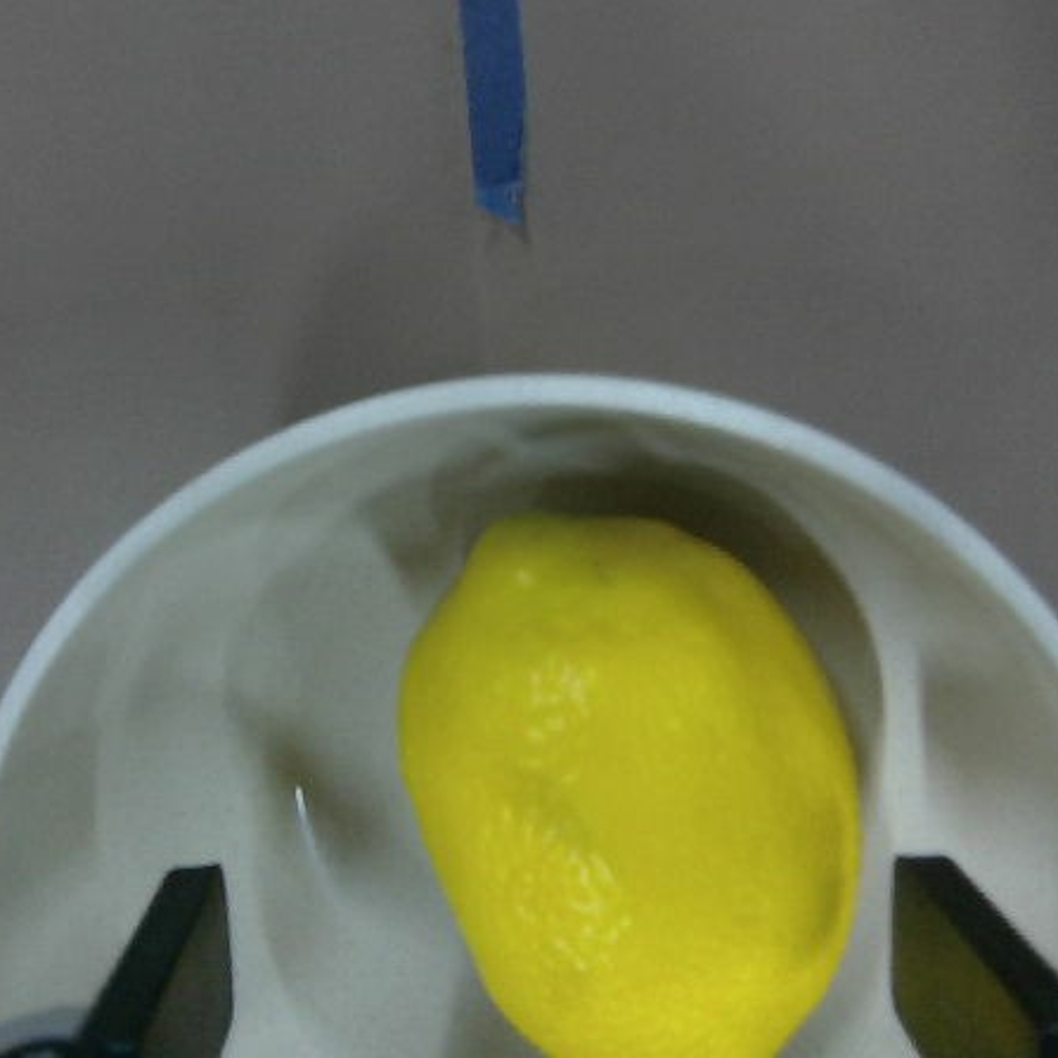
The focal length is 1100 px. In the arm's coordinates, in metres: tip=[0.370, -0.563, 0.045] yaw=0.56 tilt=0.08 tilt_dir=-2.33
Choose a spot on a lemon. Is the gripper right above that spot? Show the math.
Lemon: pixel (633, 786)
Spot straight below the gripper: (552, 886)
Gap right in the picture ≈ 0.011 m
Gap up in the picture ≈ 0.018 m
Picture right, in the arm's axes = (cos(yaw), sin(yaw)) = (cos(0.56), sin(0.56)) = (0.847, 0.531)
Picture up, in the arm's axes = (-sin(yaw), cos(yaw)) = (-0.531, 0.847)
Move = gap right · picture right + gap up · picture up = 0.011 · (0.847, 0.531) + 0.018 · (-0.531, 0.847) = (0.000, 0.021) m
Goal = tip + move = (0.370, -0.563) + (0.000, 0.021) = (0.370, -0.542) m
Distance to move = √(0.000² + 0.021²) = 0.021 m
Lined up (within 0.02 m)? 0.021 ≥ 0.02, so no
